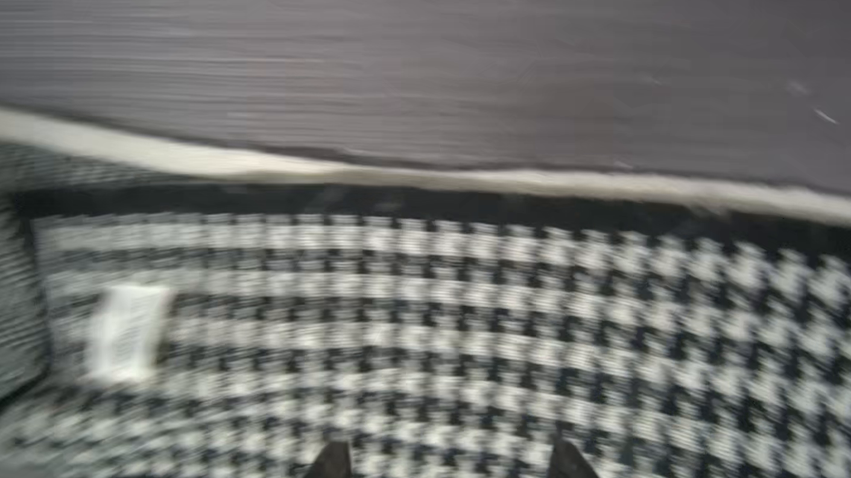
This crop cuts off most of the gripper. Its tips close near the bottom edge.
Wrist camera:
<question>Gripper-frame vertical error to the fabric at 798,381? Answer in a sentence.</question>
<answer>Shift 0.067 m down.</answer>
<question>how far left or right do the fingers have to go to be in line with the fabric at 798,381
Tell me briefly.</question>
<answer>Estimate: 0.167 m right.</answer>
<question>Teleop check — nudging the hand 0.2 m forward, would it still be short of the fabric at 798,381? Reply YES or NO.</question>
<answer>NO</answer>
